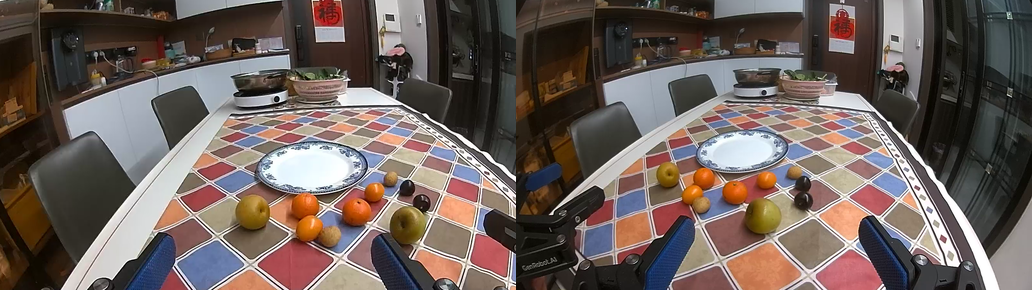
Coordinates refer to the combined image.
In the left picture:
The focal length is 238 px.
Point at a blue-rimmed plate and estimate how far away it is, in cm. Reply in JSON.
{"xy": [312, 167], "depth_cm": 46.9}
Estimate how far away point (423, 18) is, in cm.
147.9
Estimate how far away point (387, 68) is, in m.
2.126
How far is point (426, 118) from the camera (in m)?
0.712
